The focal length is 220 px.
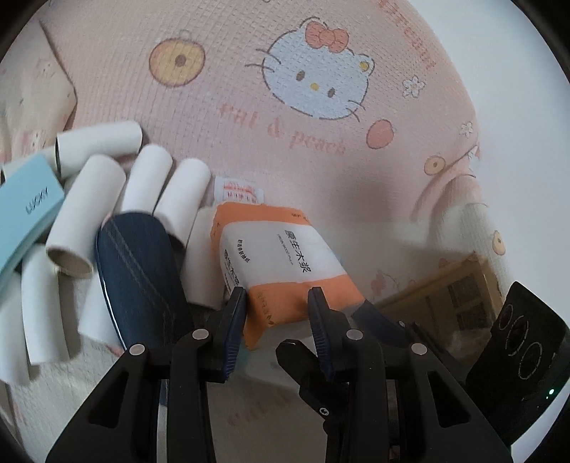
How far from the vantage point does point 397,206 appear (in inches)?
18.16

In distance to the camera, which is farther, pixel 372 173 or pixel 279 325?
pixel 372 173

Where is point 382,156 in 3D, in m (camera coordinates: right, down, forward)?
(0.199, -0.162, 0.377)

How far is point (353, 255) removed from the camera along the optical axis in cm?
36.7

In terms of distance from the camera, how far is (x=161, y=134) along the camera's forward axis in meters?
0.212

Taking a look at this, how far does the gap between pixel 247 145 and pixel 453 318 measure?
0.326 m

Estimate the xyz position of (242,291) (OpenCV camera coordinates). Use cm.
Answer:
(-2.1, 2.8, 11.2)

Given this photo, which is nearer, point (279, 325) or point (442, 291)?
point (279, 325)

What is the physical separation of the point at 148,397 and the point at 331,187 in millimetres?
381

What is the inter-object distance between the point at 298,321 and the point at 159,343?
0.095m

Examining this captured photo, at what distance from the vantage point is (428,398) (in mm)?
41

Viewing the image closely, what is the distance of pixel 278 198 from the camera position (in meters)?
0.328

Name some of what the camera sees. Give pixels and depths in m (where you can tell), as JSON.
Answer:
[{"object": "light blue box", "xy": [25, 217]}, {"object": "orange-and-white tissue pack", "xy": [281, 270]}, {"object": "pink cat-print cloth", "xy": [249, 106], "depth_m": 0.239}, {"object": "dark blue case", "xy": [135, 278], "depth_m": 0.117}]

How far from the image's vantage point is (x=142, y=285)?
119 millimetres

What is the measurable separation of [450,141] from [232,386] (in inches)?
25.21

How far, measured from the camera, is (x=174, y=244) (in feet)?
0.614

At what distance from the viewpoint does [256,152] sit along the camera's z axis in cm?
28.5
